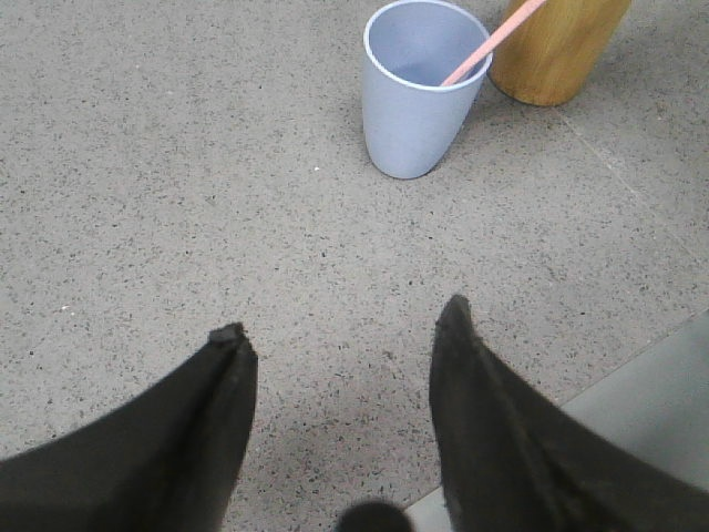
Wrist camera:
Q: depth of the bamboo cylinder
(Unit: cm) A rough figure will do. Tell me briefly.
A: About 41 centimeters.
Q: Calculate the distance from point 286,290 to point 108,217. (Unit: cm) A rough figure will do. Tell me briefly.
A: ~13 centimeters
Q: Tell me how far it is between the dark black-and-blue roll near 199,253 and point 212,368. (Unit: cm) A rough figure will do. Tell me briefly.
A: I can't answer that: there isn't a dark black-and-blue roll in the photo.
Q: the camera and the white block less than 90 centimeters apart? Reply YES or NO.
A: I can't tell, because I don't see any white block.
